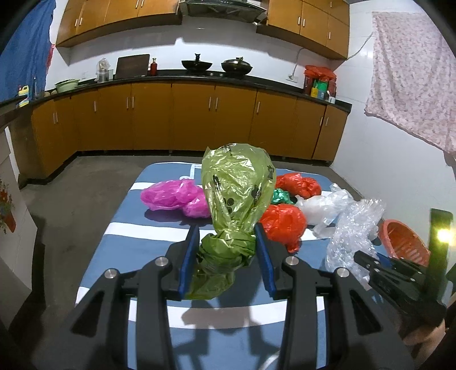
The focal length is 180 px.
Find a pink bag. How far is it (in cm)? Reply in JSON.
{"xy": [173, 194], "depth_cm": 26.4}
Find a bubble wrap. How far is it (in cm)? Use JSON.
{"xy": [360, 217], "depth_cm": 22.5}
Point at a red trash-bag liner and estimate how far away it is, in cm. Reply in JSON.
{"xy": [293, 183], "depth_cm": 35.8}
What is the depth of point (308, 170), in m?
1.758
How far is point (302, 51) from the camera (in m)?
1.604
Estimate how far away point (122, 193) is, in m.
1.111
